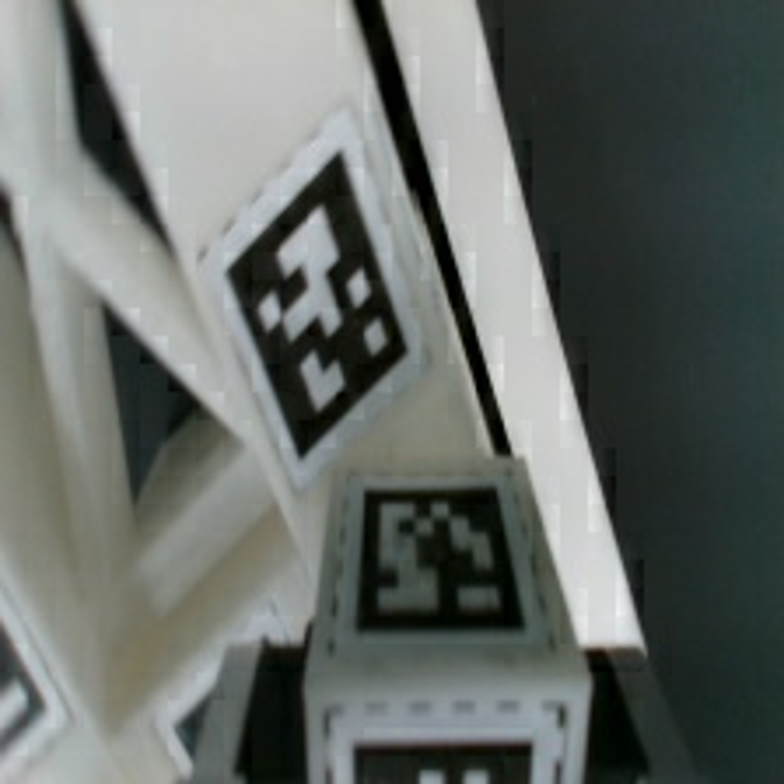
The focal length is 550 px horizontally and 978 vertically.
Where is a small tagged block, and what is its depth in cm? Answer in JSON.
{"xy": [421, 705], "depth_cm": 5.9}
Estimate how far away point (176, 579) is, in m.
0.100
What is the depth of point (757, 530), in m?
0.212
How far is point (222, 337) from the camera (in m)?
0.083
